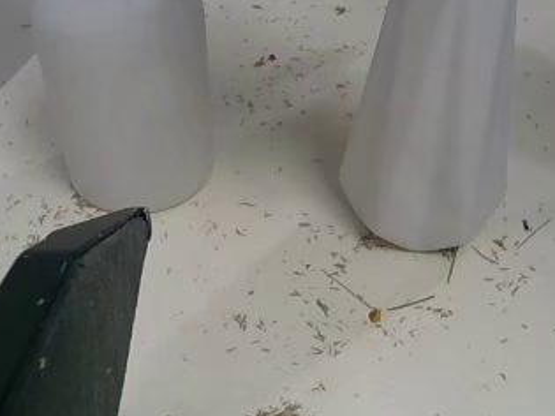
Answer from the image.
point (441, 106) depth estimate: 27 centimeters.
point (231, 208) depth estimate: 34 centimeters.
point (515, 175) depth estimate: 36 centimeters.
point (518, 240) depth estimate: 32 centimeters.
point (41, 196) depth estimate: 35 centimeters.
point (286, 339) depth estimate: 28 centimeters.
